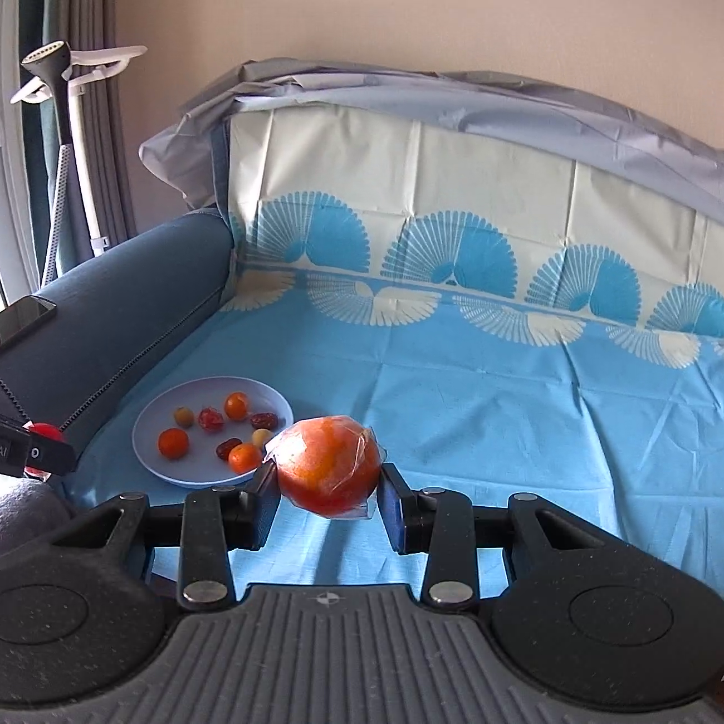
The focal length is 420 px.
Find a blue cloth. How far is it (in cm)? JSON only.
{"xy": [665, 456], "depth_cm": 43.1}
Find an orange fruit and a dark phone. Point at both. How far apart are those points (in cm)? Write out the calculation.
Orange fruit: at (328, 461), depth ~ 12.1 cm
Dark phone: at (28, 312), depth ~ 43.4 cm
Gap in the image plane ~ 40.5 cm
Depth gap = 43.4 - 12.1 = 31.3 cm
Straight-line distance = sqrt(gap in the image plane**2 + depth gap**2) = sqrt(40.5**2 + 31.3**2) = 51.2 cm
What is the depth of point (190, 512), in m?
0.084
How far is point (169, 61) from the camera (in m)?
0.849
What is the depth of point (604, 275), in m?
0.712
